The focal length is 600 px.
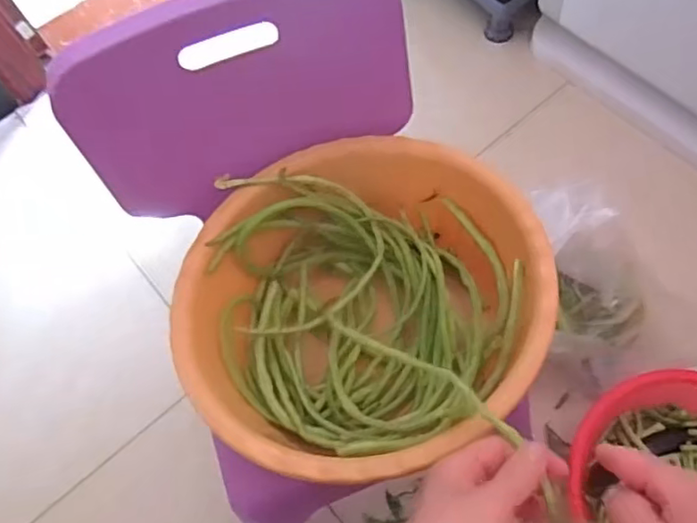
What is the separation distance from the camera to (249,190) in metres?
0.55

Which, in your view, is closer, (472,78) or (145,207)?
(145,207)

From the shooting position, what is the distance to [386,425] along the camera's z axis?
0.48m

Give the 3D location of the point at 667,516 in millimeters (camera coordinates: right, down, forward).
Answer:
(168, 134, 310)

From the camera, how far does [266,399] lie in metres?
0.51

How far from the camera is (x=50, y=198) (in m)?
0.97

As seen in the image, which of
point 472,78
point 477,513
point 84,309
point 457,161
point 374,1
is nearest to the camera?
point 477,513

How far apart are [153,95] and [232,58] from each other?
0.229 feet

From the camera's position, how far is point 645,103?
94.2cm

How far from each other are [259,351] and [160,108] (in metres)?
0.22

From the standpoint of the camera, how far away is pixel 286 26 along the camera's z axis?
1.607 feet

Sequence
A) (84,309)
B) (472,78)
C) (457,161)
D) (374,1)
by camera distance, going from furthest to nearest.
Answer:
(472,78) > (84,309) > (457,161) > (374,1)

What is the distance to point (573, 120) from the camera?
101.0 centimetres

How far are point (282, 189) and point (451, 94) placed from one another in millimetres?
738

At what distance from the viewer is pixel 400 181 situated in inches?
22.47

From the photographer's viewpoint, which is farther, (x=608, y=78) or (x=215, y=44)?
(x=608, y=78)

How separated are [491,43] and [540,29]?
105mm

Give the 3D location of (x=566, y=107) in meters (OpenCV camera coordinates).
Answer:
(0.371, -0.262, 1.010)

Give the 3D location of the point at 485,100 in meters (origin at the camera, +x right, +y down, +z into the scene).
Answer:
(0.262, -0.309, 1.145)

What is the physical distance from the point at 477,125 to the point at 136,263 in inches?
26.84

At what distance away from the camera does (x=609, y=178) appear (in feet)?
3.30

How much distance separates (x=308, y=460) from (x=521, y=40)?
2.833ft
